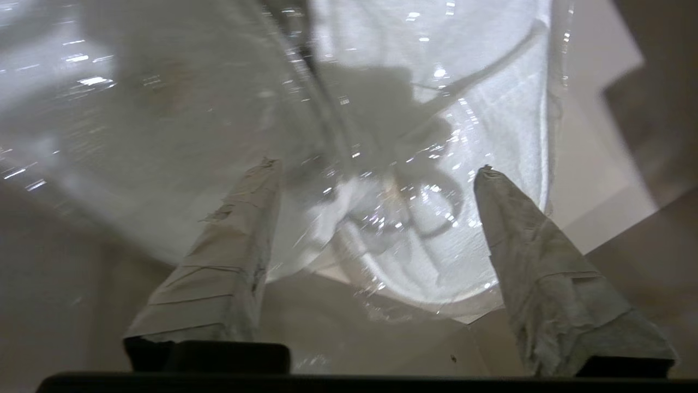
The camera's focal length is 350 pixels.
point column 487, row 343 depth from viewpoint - 34.1 cm
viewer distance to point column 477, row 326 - 35.2 cm
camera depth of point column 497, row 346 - 33.3 cm
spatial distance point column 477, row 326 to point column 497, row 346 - 2.6 cm
